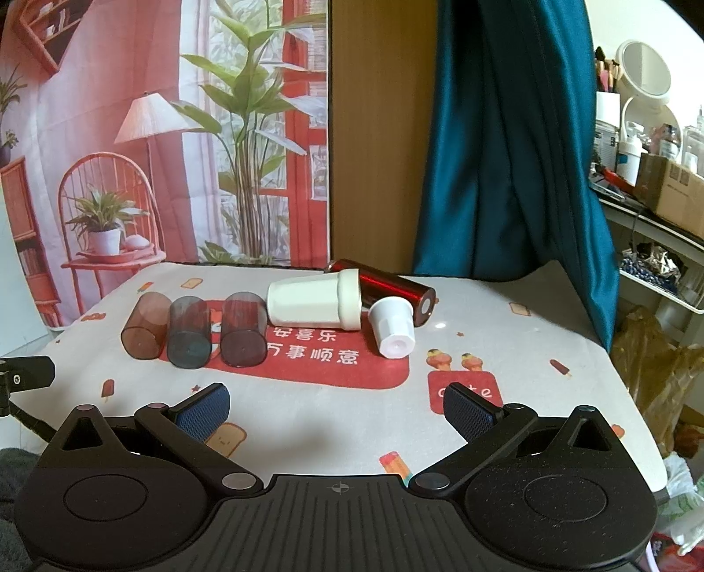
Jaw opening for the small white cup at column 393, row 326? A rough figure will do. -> About 0.06 m
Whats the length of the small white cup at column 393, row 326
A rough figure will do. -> About 0.09 m
